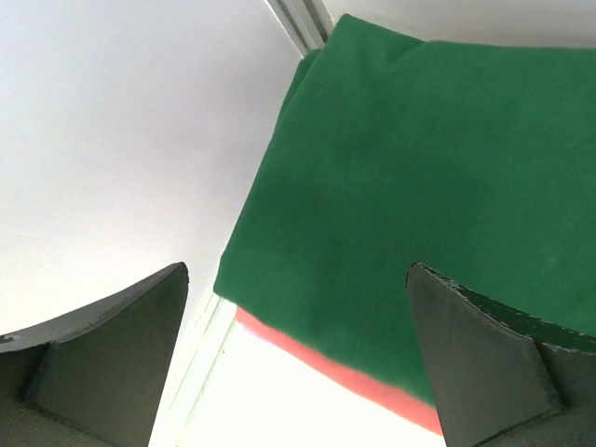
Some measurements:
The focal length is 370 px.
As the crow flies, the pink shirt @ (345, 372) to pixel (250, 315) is 0.077 m.
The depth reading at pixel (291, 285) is 0.252 m.
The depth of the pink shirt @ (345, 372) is 0.240 m.
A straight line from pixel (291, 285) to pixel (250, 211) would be 0.063 m long.
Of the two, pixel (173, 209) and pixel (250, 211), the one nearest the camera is pixel (250, 211).
